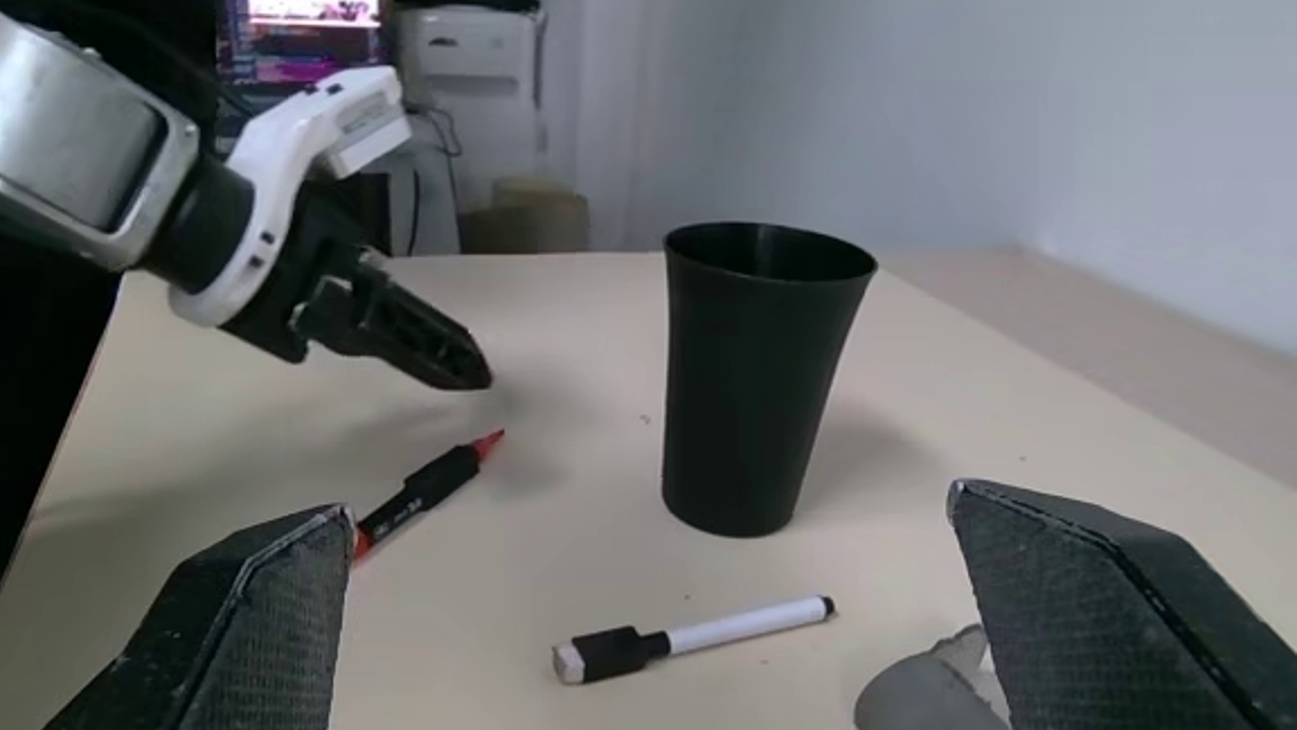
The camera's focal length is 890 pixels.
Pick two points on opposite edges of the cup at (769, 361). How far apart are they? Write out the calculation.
True size: about 12.9 cm
Edges: (766, 536), (772, 227)
Size in the image = sqrt((772 - 766)^2 + (536 - 227)^2) = 309 px
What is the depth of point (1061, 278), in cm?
76.9
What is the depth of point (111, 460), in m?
0.41
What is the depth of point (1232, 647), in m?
0.06
